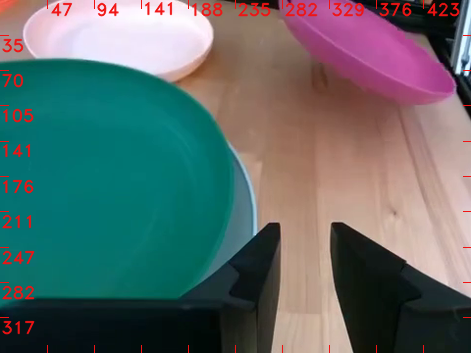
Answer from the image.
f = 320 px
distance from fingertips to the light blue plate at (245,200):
11 cm
